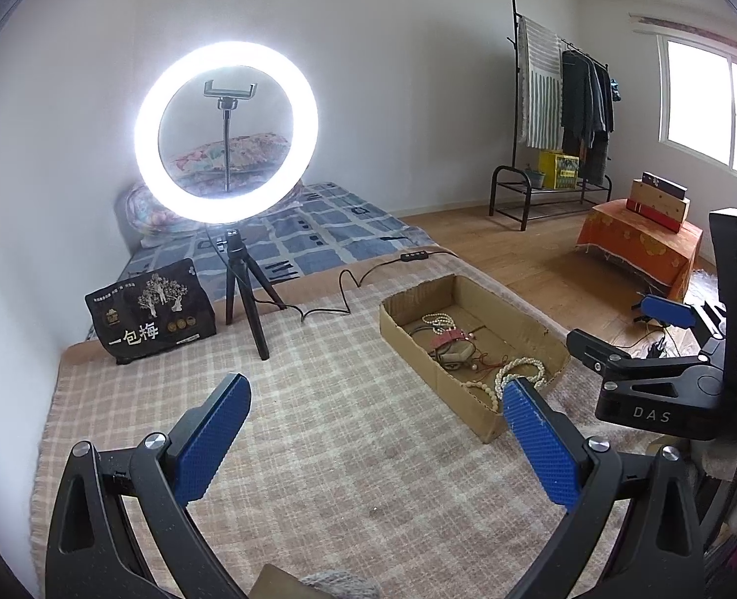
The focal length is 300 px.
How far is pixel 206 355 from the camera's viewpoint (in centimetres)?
46.5

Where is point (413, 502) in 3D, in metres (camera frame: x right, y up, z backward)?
(0.047, -0.214, -0.267)

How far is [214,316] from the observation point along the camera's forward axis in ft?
1.836

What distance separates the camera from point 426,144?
178.8cm

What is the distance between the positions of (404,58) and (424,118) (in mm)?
428

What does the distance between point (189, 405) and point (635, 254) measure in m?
1.864

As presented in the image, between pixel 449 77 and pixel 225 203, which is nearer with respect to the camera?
pixel 225 203

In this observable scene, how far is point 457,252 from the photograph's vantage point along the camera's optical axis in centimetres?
152.4

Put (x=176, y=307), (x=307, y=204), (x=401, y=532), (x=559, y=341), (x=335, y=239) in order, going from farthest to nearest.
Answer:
1. (x=307, y=204)
2. (x=335, y=239)
3. (x=176, y=307)
4. (x=559, y=341)
5. (x=401, y=532)

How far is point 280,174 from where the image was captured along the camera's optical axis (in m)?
0.388

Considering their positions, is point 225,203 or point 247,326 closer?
point 225,203

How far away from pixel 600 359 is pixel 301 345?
42.6 centimetres

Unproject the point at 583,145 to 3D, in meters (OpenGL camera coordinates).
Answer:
(1.722, 1.225, -1.758)

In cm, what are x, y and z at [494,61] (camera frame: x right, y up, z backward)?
(92.7, 175.6, -159.6)

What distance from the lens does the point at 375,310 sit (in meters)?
0.560

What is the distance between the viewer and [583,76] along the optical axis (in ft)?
4.307

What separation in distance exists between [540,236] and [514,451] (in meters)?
1.761

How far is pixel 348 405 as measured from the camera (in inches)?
15.11

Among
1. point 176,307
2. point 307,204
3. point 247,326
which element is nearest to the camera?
point 176,307

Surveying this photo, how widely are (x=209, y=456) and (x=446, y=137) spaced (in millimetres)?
2154

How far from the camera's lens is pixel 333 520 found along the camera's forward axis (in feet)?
0.825

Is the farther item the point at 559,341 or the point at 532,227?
the point at 532,227

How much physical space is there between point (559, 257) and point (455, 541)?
5.337 feet
